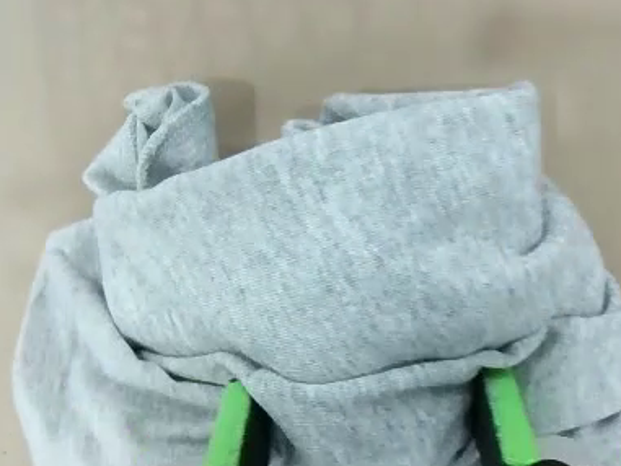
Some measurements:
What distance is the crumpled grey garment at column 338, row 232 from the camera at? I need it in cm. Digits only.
11.6
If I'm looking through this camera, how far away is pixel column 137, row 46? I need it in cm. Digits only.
21.0
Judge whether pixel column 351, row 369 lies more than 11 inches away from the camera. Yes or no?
no
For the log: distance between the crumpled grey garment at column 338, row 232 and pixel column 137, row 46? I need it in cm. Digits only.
13.7
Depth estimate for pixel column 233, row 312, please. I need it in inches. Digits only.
5.0
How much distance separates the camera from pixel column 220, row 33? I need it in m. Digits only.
0.196
